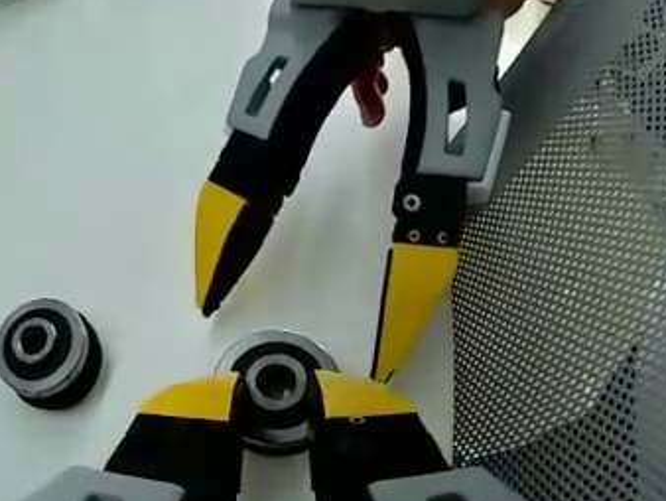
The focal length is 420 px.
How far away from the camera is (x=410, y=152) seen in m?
0.13

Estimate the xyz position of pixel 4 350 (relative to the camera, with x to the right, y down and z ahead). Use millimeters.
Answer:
(-120, 43, 118)

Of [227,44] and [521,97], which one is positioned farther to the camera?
[227,44]

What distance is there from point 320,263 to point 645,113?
161mm

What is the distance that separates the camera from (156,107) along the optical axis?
0.26m

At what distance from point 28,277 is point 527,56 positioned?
0.28 m

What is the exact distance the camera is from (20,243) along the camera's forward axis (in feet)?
0.56

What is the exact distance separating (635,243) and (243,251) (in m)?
0.15

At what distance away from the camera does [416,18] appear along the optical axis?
13.0 cm

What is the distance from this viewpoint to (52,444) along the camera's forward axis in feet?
0.39

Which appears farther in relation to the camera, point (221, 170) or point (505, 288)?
point (505, 288)

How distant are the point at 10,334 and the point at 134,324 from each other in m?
0.05

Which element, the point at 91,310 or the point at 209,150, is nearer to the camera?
the point at 91,310

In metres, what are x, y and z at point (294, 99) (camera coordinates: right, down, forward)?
(-0.014, -0.056, 0.149)

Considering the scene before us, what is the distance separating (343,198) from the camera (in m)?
0.21

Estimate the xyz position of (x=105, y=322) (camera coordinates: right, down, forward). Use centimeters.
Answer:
(-9.3, 3.3, 15.4)

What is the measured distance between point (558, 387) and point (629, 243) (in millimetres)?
62

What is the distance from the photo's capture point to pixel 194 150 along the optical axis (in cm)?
22.8

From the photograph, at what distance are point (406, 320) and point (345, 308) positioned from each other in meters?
0.05

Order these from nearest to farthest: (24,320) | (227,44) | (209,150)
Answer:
1. (24,320)
2. (209,150)
3. (227,44)

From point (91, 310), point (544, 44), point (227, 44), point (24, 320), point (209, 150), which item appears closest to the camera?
point (24, 320)

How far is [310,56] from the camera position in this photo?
0.14 m

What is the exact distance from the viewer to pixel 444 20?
0.13 m
